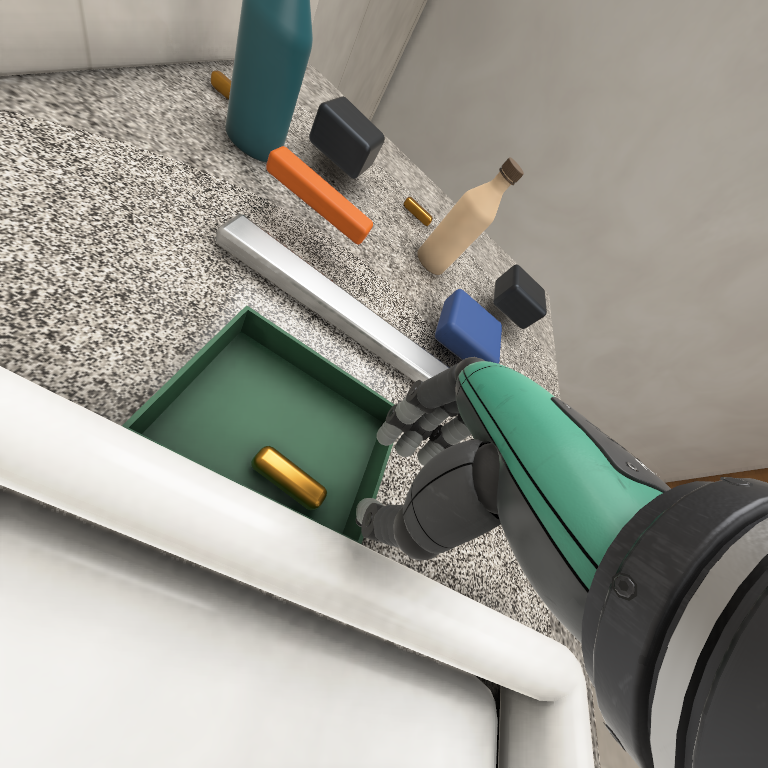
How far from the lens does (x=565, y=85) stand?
123.0 cm

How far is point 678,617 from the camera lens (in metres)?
0.046

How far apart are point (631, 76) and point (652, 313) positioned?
118.0cm

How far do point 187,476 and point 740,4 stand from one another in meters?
2.022

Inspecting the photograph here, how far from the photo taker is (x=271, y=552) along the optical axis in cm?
15.0

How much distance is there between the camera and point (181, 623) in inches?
6.02

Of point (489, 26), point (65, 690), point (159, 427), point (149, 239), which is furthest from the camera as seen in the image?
point (489, 26)

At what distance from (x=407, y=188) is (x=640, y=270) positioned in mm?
1742

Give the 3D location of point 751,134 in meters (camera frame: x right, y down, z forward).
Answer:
(1.462, -0.992, 1.183)

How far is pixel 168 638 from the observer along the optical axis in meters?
0.148

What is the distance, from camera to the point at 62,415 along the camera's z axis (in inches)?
5.14

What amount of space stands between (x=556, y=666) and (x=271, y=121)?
571 mm

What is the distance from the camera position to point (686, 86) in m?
1.144

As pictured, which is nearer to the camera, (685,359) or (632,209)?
(632,209)

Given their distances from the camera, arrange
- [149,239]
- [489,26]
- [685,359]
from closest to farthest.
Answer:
1. [149,239]
2. [489,26]
3. [685,359]

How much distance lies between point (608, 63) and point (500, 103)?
39.2cm

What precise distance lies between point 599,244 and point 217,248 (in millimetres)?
1965

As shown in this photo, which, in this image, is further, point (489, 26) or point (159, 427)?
point (489, 26)

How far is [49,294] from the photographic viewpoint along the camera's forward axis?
0.198 meters

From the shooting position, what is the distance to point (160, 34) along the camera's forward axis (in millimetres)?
327

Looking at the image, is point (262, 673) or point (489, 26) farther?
point (489, 26)

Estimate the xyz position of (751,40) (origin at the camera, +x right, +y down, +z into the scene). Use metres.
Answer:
(1.278, -1.194, 1.034)

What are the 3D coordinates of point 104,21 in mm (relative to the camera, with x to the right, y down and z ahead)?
(-261, -338, 277)
